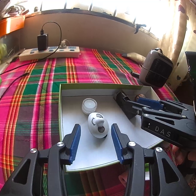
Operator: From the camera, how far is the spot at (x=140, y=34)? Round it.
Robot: 18 inches
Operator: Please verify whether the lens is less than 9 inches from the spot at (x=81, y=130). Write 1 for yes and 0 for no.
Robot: 1
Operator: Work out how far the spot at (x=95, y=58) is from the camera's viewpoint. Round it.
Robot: 14 inches
